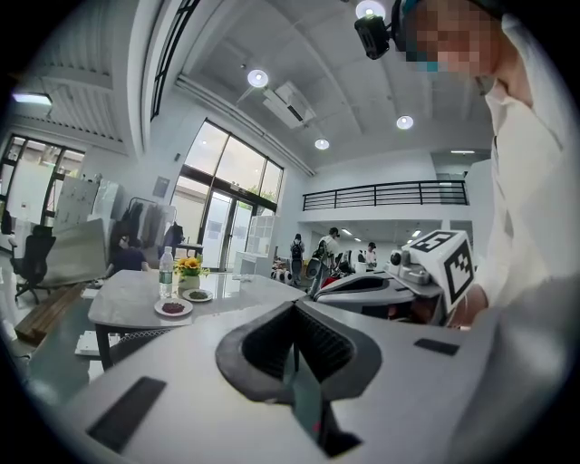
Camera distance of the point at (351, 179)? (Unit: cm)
502.3
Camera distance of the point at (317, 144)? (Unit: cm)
459.5
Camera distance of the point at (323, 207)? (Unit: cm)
554.3
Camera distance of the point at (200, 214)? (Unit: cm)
339.5
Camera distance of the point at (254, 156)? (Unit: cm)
458.6
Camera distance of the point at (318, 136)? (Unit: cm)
502.1
